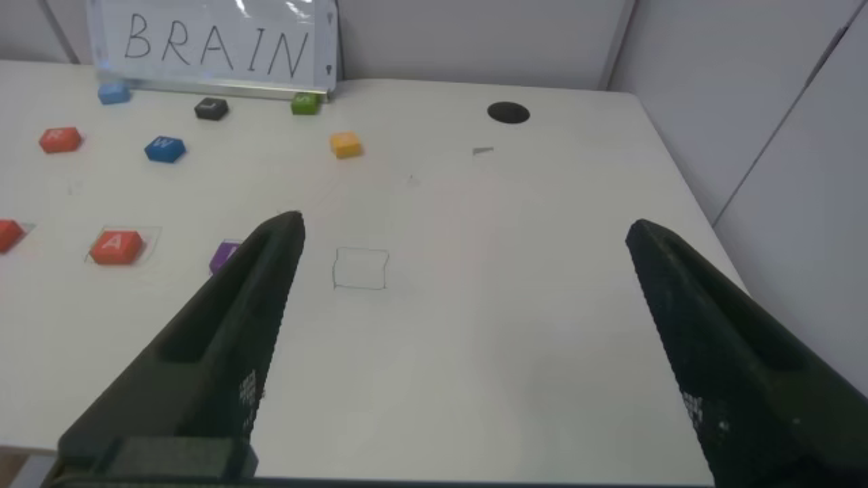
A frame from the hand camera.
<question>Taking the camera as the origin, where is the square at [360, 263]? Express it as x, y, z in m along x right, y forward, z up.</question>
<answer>(-0.066, 0.410, -0.014)</answer>
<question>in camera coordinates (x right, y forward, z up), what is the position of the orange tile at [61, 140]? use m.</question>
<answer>(-0.426, 0.503, 0.126)</answer>
